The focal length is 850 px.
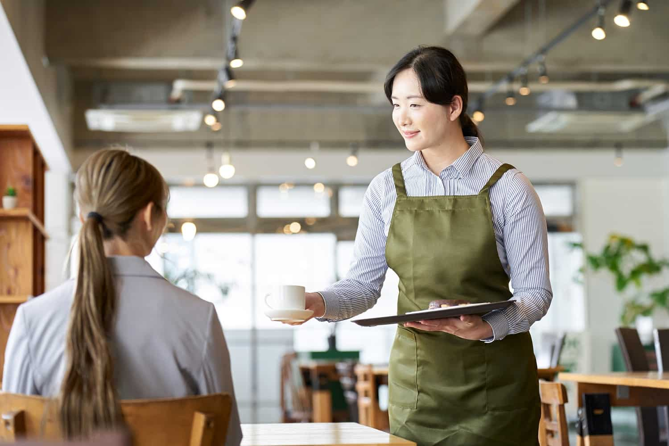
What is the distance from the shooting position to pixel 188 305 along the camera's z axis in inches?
61.6

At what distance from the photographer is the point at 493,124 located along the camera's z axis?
11320 millimetres

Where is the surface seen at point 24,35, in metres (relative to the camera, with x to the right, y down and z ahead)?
(-2.18, -1.31, 5.98)

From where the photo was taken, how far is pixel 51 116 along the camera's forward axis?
25.9 feet

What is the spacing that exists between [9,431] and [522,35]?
7.40 metres

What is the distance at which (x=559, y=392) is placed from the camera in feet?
8.84

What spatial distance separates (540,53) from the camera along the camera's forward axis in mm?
7195

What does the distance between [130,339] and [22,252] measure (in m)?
3.27

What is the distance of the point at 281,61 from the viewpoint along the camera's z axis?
7762 mm

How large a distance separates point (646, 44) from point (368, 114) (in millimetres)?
3985

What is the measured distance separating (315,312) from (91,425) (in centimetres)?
82

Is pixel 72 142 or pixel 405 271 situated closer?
pixel 405 271

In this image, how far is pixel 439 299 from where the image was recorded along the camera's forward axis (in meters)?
2.11

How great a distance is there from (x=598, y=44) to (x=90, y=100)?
5959mm

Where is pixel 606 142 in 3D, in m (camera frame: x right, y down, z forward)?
(3.74, -1.10, 11.70)

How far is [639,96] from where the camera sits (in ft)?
31.5

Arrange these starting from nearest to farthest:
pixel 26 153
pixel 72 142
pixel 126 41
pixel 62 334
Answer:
pixel 62 334 → pixel 26 153 → pixel 126 41 → pixel 72 142

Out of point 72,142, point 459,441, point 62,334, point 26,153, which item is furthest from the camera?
point 72,142

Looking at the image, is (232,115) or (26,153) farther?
(232,115)

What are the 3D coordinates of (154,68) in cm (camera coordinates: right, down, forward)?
(-204, -174, 963)

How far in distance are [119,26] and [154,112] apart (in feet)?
3.16

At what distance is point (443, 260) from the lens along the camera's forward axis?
2.11 metres

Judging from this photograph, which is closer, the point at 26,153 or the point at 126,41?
the point at 26,153
